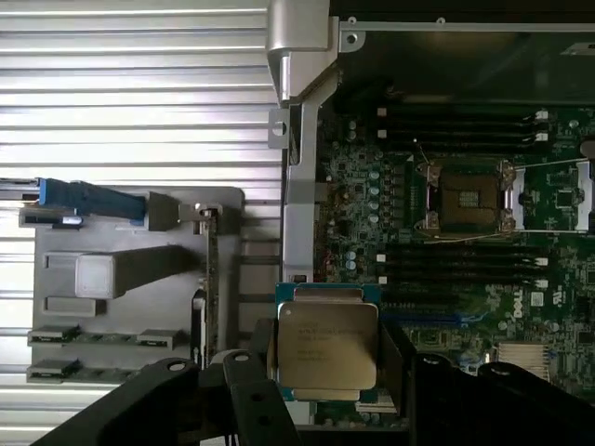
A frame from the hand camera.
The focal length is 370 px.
Q1. What's the distance to the surface at (138,206) from the camera position in centimetres? Round it. Reply in plain English.
A1. That's 33 centimeters.

Q2. What's the distance to the surface at (184,292) from the camera position in centimetres? Round it. Reply in plain English.
A2. That's 37 centimeters.

Q3. What's the distance to the surface at (194,249) from the camera position in centimetres? Round it. Reply in plain English.
A3. That's 37 centimeters.

Q4. What's the distance to the surface at (38,42) from the camera position in centimetres? Round it. Reply in plain English.
A4. That's 39 centimeters.

Q5. What's the distance to the surface at (56,159) from the camera position in centimetres? Round it. Reply in plain English.
A5. That's 39 centimeters.

Q6. What's the distance to the surface at (232,318) from the camera position in centimetres? Round it. Reply in plain English.
A6. That's 38 centimeters.

